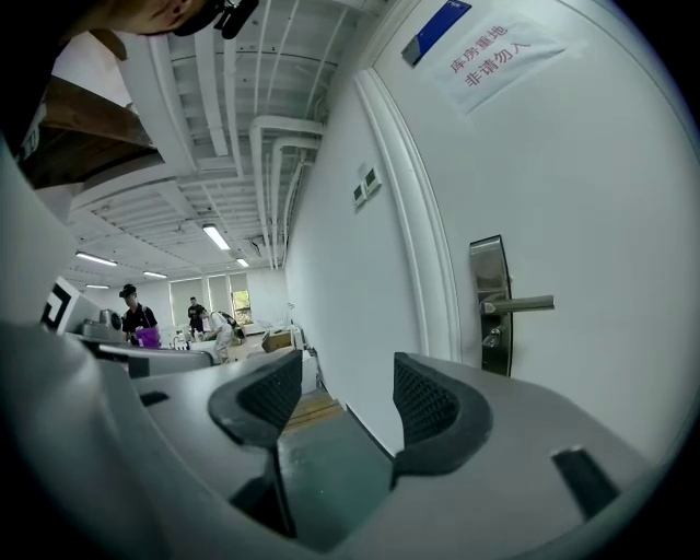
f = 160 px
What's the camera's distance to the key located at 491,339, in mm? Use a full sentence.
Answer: Seen from the camera, the key located at 491,339 lies at a depth of 272 millimetres.
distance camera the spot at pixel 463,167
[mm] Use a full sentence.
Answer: From the lens, the spot at pixel 463,167 is about 290 millimetres away.
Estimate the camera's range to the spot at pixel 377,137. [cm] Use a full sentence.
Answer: Along the camera's viewing axis, the spot at pixel 377,137 is 48.6 centimetres out.
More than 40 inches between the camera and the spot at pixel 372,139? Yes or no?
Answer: no
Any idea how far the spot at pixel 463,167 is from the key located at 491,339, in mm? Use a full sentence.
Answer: The real-world distance between the spot at pixel 463,167 and the key located at 491,339 is approximately 382 millimetres.
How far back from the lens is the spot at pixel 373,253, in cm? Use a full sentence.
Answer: The camera is separated from the spot at pixel 373,253 by 66.8 centimetres.
